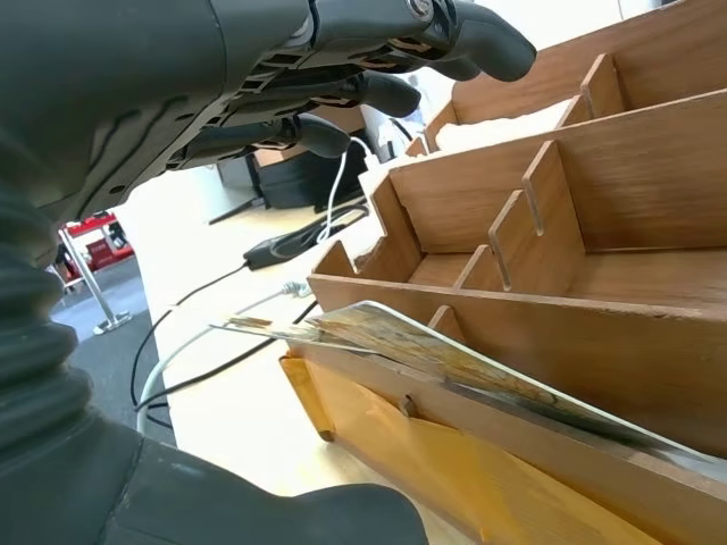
camera depth of pixel (524,275): 14.5 cm
nearest to cam (pixel (379,274)|pixel (503,277)): pixel (503,277)
pixel (541,199) distance from viewpoint: 14.7 cm
pixel (563,173) depth from viewpoint: 15.3 cm
pixel (467,112) vs pixel (514,244) depth delta: 8.6 cm
estimated 3D distance, pixel (541,199) to pixel (524,275): 2.4 cm
